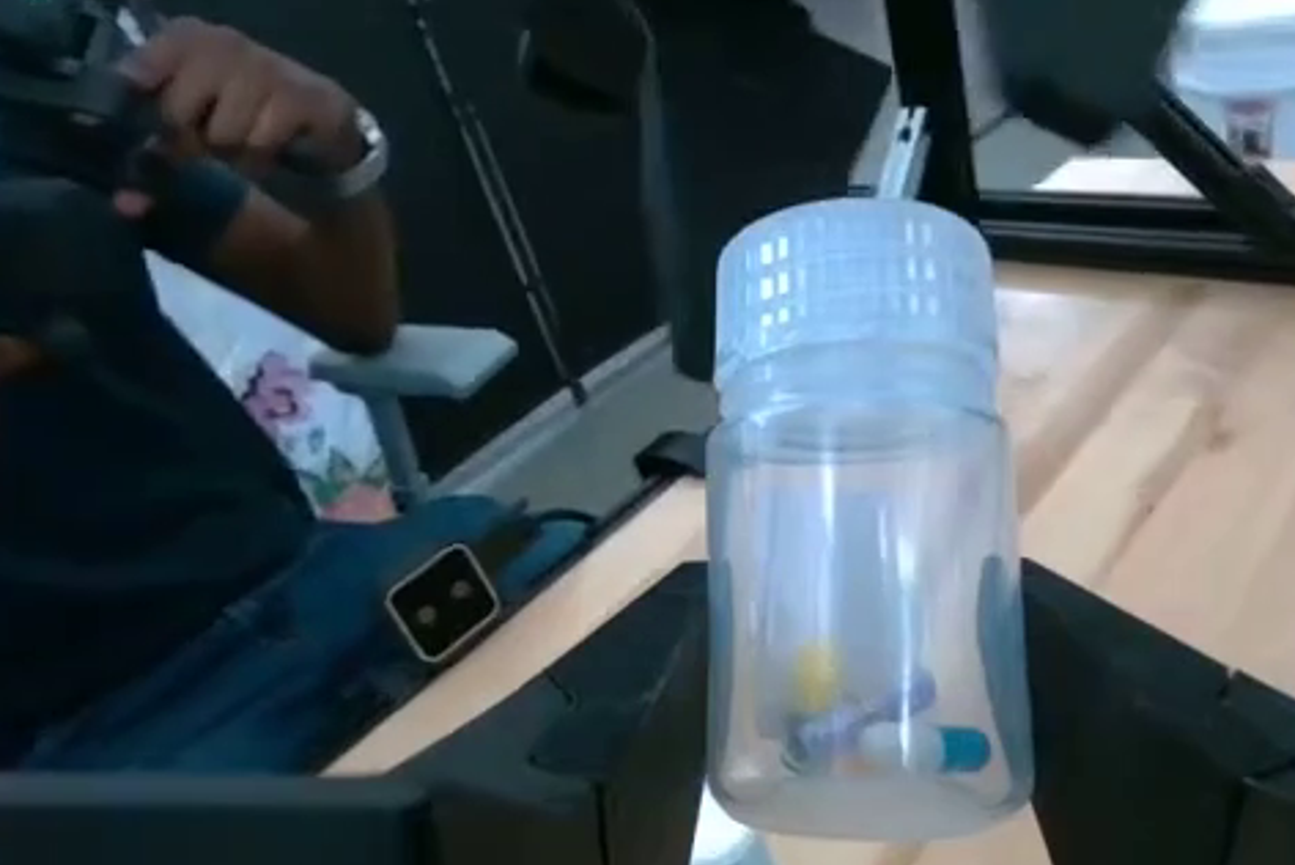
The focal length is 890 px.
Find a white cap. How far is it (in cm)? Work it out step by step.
Location: (854, 270)
Opposite edges: (716, 295), (990, 283)
Size in the image = sqrt((990 - 716)^2 + (295 - 283)^2) = 274 px
Actual size ≈ 3.2 cm
Depth = focal length * actual size / size in the image = 890 * 3.2 / 274 = 10.4 cm
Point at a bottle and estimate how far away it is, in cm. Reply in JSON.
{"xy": [873, 748], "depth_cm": 8.3}
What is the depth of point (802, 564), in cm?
9.1
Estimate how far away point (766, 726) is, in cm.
8.8
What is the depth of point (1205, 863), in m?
0.06
